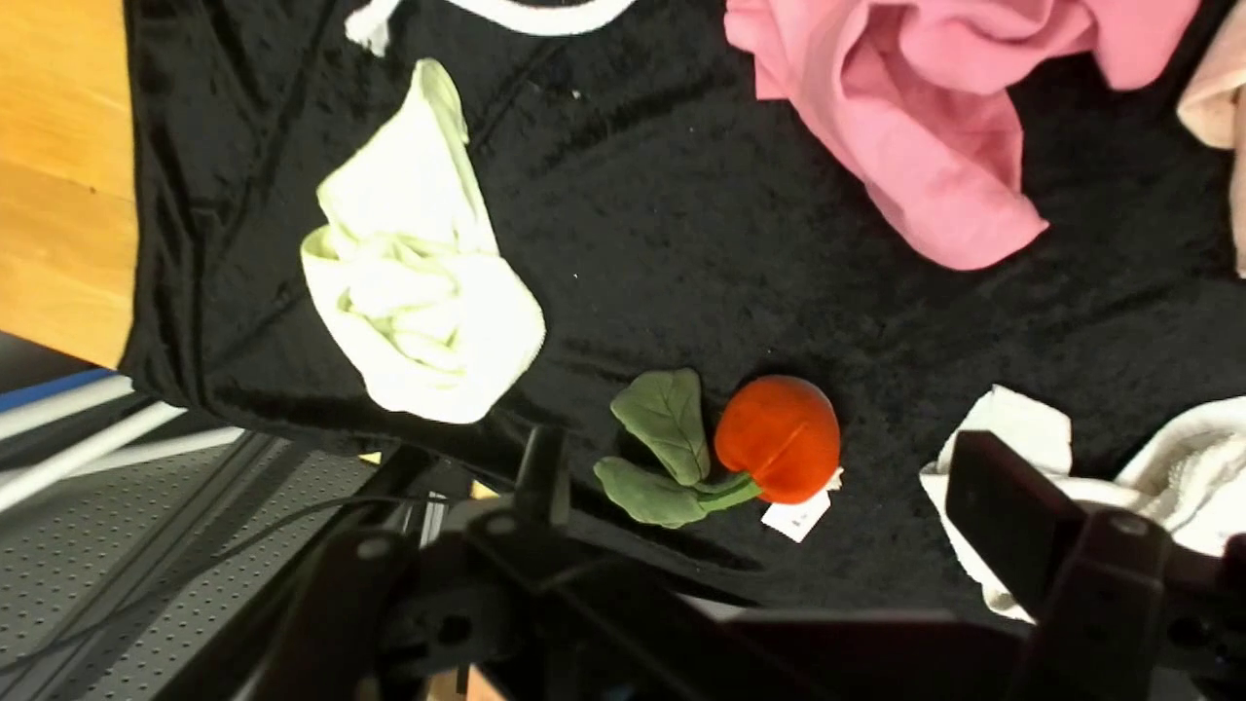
From the image, the width of the red plush @ (x=776, y=436) is estimated at 7.6 centimeters.
To grasp the matte green leaf @ (x=655, y=407), the gripper must open about 6.7 centimeters.
